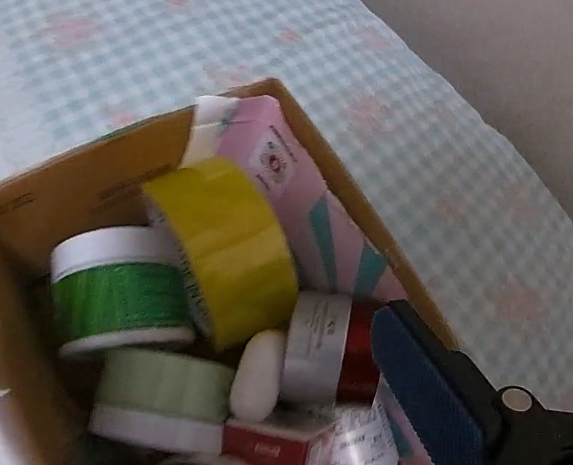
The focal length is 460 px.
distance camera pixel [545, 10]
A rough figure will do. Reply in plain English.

Looking through the camera, pixel [545, 10] is about 40 cm away.

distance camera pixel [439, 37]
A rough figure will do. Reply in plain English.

Looking through the camera, pixel [439, 37] is about 55 cm away.

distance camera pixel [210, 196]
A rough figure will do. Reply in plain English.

Looking through the camera, pixel [210, 196] is about 20 cm away.

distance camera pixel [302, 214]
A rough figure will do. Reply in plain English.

Looking through the camera, pixel [302, 214] is about 24 cm away.

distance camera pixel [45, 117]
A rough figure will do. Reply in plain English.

Looking through the camera, pixel [45, 117] is about 30 cm away.

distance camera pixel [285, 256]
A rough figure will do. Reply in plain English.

Looking through the camera, pixel [285, 256] is about 20 cm away.

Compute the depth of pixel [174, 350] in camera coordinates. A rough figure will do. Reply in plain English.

The picture puts pixel [174, 350] at a depth of 21 cm.

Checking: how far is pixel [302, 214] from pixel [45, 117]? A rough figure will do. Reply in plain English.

Pixel [45, 117] lies at a distance from pixel [302, 214] of about 22 cm.

